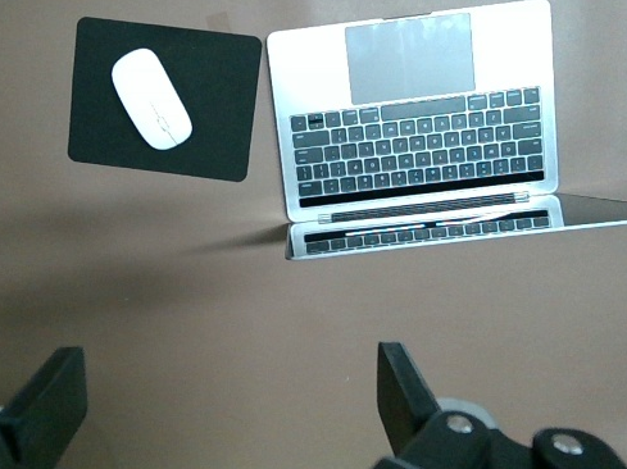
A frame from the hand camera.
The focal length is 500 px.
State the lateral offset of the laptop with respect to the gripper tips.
17.6 cm right
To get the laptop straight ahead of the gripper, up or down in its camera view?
up
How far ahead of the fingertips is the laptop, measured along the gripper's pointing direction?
38.8 cm
